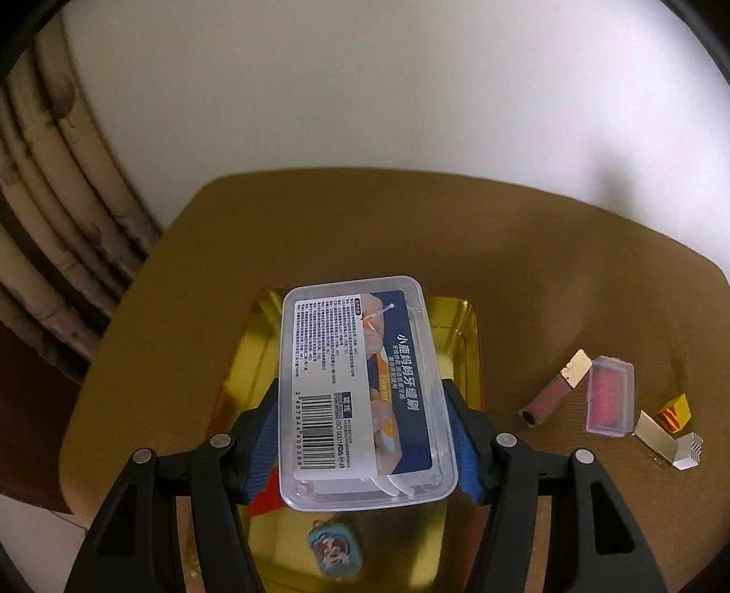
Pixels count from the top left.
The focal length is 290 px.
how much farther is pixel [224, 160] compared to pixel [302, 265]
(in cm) 9.1 centimetres.
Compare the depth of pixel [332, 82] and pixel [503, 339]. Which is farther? Pixel [332, 82].
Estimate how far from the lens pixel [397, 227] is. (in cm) 34.8 centimetres.
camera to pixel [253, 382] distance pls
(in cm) 23.2 centimetres.
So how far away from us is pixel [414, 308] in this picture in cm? 11.6 centimetres.
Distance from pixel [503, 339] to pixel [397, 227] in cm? 18.4 centimetres.
